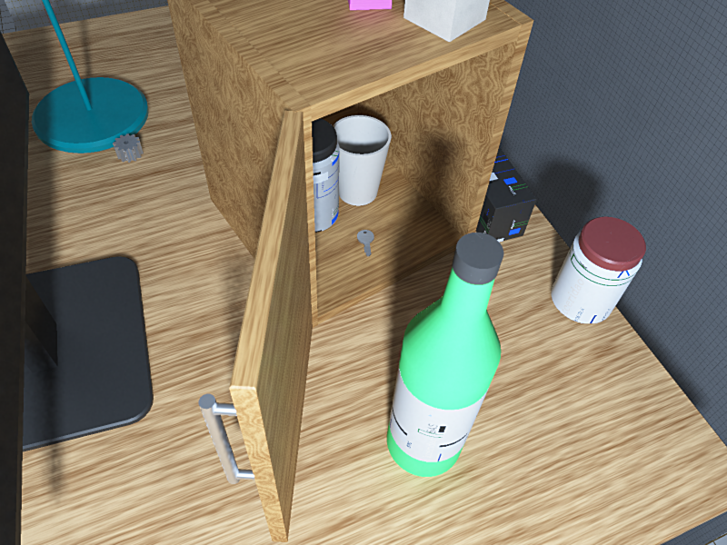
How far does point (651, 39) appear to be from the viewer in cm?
80.7

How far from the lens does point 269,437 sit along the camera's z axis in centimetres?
39.3

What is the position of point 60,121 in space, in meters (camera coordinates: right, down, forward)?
(-0.426, -0.213, 0.878)

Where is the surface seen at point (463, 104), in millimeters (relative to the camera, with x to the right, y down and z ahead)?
(106, -180, 668)

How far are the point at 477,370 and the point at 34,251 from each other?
0.577 m

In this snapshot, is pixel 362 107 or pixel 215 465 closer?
pixel 215 465

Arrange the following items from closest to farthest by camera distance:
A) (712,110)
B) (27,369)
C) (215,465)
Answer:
(215,465), (27,369), (712,110)

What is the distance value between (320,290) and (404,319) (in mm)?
103

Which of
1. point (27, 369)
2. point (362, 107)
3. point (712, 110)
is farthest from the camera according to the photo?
point (362, 107)

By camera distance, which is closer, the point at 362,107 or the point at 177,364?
the point at 177,364

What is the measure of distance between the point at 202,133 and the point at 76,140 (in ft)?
0.830

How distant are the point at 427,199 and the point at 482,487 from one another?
371 mm

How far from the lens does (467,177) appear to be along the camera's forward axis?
2.361 feet

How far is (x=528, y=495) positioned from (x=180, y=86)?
761 millimetres

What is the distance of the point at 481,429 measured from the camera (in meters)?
0.642

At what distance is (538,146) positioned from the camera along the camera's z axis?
110.5 cm

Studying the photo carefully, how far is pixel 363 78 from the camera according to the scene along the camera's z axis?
0.494 meters

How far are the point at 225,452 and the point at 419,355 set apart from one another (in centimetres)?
16.1

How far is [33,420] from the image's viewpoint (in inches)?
24.32

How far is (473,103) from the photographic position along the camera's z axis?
65.3cm

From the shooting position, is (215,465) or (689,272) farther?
(689,272)

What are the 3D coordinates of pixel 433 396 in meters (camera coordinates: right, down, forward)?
(0.054, 0.095, 0.478)

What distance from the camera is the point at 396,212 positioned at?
31.61 inches
